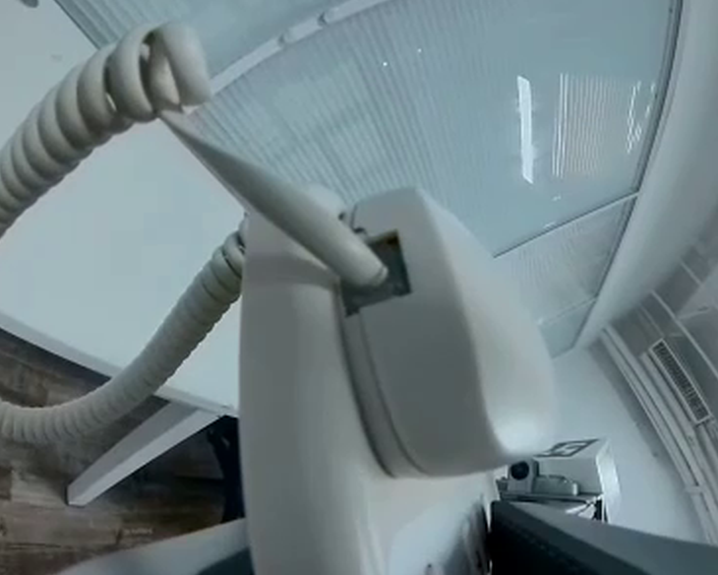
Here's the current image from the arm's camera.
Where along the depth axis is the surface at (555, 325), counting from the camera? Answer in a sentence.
From the viewpoint of this photo, the surface at (555, 325) is 203.0 cm away.
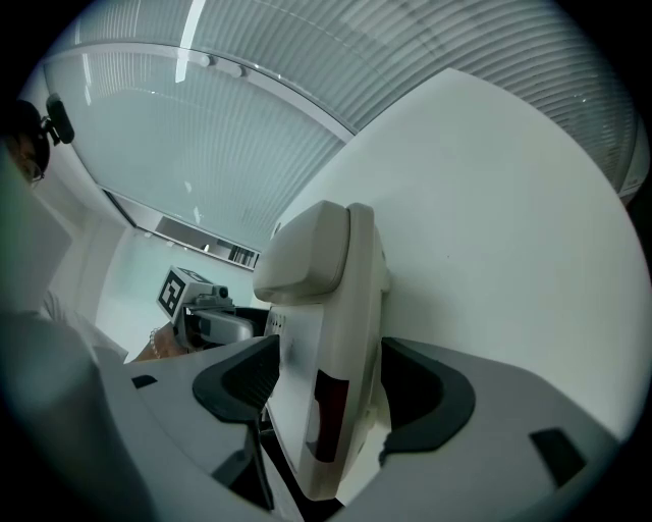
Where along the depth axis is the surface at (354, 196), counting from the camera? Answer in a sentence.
From the viewpoint of this photo, the surface at (354, 196) is 22.9 cm away.
